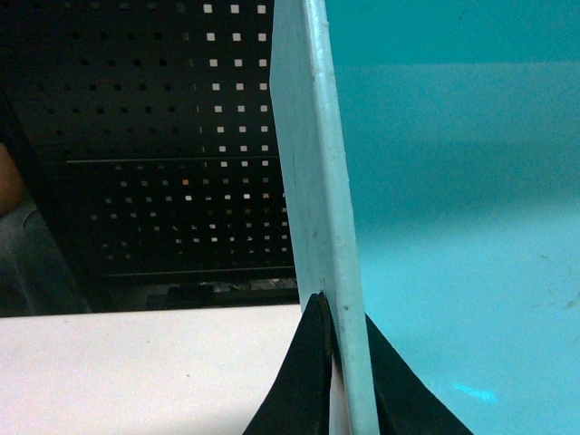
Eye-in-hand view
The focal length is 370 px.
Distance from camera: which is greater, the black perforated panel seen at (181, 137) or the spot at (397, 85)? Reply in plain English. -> That's the black perforated panel seen at (181, 137).
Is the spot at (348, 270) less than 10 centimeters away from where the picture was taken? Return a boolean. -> true
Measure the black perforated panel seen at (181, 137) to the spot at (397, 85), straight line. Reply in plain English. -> Roughly 48.7 centimeters.
